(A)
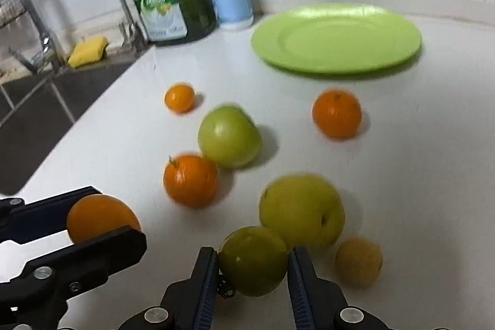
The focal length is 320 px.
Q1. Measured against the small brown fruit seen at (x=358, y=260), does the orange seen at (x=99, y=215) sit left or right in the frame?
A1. left

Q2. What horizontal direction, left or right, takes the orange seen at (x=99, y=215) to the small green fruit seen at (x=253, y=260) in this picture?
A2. right

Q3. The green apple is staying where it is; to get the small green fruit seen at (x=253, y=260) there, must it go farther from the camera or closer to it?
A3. farther

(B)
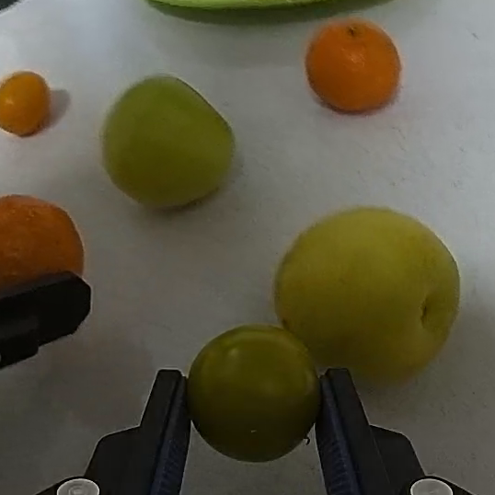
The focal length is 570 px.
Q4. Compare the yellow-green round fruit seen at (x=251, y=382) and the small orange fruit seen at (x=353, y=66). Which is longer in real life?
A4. small orange fruit

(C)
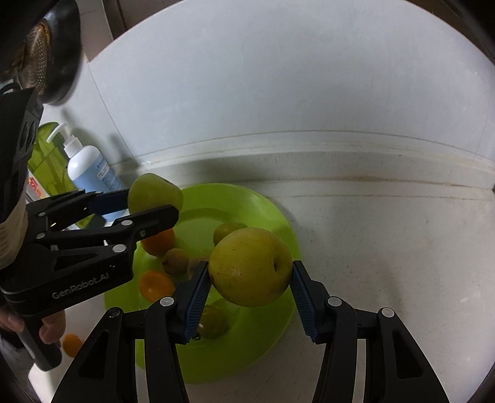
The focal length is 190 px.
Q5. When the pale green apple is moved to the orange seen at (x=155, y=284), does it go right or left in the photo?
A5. left

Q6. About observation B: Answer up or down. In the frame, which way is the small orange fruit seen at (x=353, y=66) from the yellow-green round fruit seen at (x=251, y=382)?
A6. up

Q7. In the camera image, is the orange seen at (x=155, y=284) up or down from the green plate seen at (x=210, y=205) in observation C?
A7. down

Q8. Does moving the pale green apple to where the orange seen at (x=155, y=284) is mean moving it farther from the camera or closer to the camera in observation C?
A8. farther

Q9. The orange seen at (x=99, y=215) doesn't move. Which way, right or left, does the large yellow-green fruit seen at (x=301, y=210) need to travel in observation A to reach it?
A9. left

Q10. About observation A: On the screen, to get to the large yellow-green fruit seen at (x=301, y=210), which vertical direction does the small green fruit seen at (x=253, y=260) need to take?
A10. up

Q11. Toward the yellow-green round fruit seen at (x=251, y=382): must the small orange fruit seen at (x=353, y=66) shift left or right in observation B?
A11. left

